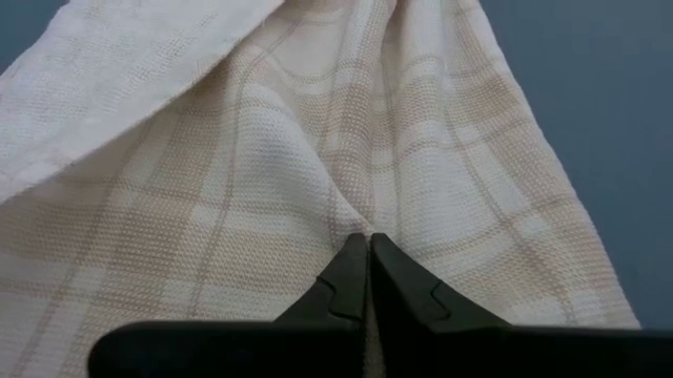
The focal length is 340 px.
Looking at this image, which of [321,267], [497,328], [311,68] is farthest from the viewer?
[311,68]

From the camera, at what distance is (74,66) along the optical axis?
0.144m

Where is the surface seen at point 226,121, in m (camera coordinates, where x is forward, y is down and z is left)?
(0.136, -0.028, 0.045)

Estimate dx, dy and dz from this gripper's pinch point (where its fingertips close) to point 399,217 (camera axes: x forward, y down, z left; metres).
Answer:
(0.014, -0.009, -0.011)

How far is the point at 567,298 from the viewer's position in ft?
0.350

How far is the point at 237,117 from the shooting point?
0.133 m

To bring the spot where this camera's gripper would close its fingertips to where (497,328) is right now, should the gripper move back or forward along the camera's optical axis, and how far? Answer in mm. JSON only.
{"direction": "back", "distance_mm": 71}

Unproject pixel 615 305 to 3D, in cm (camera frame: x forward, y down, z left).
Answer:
(10.6, 3.6, -8.7)

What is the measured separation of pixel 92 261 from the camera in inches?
4.42

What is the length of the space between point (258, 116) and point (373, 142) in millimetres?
47

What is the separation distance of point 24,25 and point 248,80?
0.108 metres

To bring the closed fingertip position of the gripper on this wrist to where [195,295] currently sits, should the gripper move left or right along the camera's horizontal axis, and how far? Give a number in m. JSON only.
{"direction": "left", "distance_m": 0.056}

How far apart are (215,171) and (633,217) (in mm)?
155

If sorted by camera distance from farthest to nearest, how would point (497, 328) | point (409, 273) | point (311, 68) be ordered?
point (311, 68) → point (409, 273) → point (497, 328)

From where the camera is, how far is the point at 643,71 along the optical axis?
0.518 feet

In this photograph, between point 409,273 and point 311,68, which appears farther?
point 311,68

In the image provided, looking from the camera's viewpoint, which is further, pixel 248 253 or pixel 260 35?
pixel 260 35

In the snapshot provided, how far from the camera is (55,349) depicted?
0.102 meters

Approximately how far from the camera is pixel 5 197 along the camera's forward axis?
0.113 metres

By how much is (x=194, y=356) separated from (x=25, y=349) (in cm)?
10.7

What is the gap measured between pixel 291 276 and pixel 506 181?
86 mm

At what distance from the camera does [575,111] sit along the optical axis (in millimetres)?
145

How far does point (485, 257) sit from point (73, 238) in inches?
5.53

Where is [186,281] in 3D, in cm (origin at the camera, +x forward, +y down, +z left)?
(10.9, 2.9, 4.9)

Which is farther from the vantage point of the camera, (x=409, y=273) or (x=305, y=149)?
(x=305, y=149)

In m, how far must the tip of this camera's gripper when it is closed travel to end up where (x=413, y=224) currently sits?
0.020

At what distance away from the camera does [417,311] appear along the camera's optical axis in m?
0.062
